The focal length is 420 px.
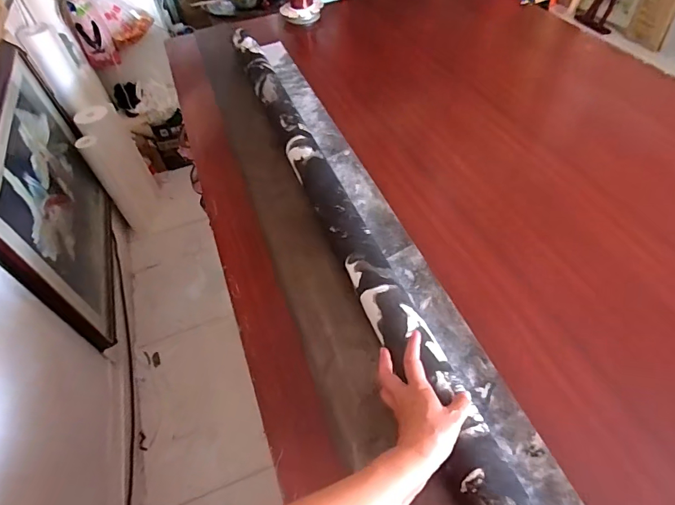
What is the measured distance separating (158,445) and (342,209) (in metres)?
1.173

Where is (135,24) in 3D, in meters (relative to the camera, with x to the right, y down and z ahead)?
(-0.935, -1.061, 1.951)

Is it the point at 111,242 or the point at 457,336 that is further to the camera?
the point at 111,242

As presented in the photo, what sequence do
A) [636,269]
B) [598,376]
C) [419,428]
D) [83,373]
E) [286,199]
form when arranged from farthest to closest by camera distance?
[83,373] → [286,199] → [636,269] → [598,376] → [419,428]

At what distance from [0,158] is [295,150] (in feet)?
2.764

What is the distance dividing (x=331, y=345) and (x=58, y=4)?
2032 mm

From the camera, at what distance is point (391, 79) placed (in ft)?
4.220

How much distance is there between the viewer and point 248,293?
745 mm

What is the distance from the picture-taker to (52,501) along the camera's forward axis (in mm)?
916

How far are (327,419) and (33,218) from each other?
114.2 cm

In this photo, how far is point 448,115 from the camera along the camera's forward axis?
1106mm

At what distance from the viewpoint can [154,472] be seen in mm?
1377

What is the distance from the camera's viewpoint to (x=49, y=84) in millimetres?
1636

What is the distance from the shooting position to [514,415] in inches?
21.71

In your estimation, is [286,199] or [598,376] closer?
[598,376]

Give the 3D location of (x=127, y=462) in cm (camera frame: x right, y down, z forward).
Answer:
(-63.6, 63.7, 127.9)

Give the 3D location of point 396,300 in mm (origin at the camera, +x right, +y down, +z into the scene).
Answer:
(89, 72, 624)

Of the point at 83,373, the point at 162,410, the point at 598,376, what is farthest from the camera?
the point at 162,410

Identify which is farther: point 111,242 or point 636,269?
point 111,242

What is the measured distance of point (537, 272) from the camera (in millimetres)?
724

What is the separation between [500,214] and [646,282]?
0.274 m

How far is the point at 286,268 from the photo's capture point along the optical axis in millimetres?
782

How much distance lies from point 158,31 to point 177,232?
3.206ft
